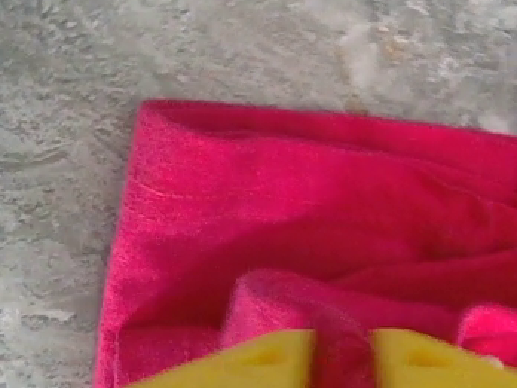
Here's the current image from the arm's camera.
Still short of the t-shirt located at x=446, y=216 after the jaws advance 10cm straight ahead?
no
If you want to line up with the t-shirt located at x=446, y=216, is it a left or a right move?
right
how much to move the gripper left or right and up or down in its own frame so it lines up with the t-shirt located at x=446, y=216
right 3.2cm, down 2.5cm
